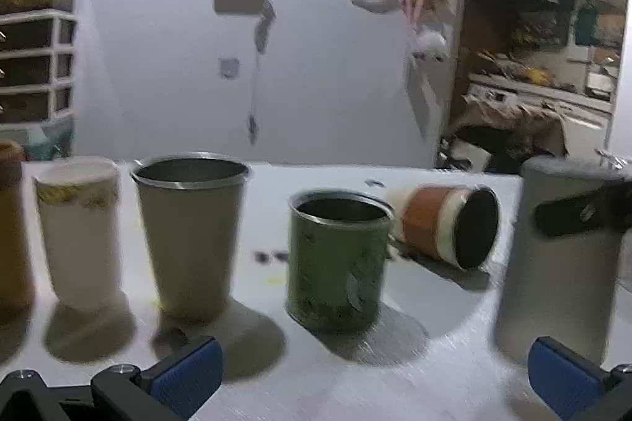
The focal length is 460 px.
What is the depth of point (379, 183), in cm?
68.7
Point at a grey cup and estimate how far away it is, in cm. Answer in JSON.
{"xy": [189, 195], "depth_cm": 25.9}
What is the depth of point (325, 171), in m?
0.712
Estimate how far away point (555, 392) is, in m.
0.120
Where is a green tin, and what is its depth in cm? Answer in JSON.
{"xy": [340, 231], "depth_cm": 28.9}
